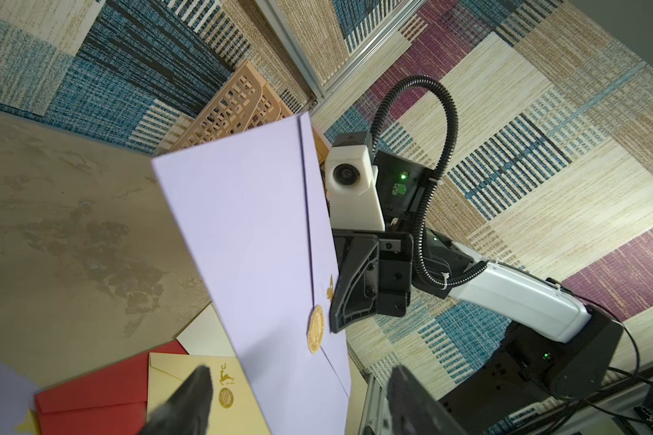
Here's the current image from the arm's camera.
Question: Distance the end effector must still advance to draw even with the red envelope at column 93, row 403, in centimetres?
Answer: 9.0

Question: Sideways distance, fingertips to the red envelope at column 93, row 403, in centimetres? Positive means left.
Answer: +19.9

